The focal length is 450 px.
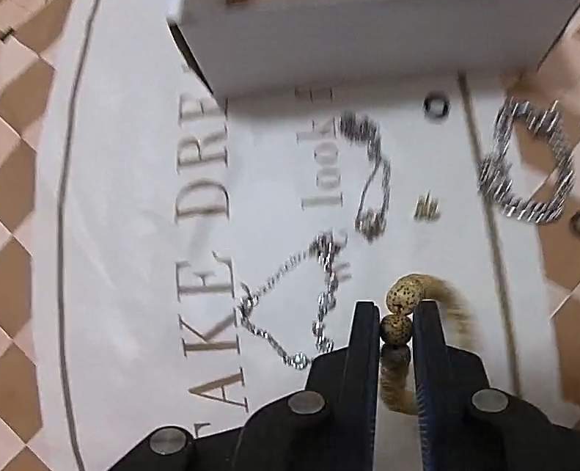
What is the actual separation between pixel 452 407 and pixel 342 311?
0.125 metres

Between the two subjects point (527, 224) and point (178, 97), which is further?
point (178, 97)

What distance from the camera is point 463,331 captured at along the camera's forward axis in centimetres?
18.9

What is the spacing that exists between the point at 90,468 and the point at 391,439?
0.157m

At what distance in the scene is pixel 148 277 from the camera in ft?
0.704

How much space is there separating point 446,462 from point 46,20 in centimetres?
34.1

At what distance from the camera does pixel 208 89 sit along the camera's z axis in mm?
218

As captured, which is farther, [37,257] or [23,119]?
[23,119]

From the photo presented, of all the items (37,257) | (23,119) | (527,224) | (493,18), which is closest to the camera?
(493,18)

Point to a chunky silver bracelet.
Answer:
(525, 167)

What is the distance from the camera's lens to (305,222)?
209mm

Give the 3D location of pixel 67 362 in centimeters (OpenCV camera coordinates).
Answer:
(-12.1, 6.8, 21.2)

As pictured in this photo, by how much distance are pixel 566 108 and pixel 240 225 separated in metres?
0.182

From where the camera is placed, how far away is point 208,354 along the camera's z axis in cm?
20.3

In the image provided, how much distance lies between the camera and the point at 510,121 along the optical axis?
0.205 meters

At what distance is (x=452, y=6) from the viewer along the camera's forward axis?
15.9 centimetres

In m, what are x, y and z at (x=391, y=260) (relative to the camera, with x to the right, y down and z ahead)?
(0.046, 0.011, 0.200)

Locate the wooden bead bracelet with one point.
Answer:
(396,301)

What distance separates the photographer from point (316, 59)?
197 mm
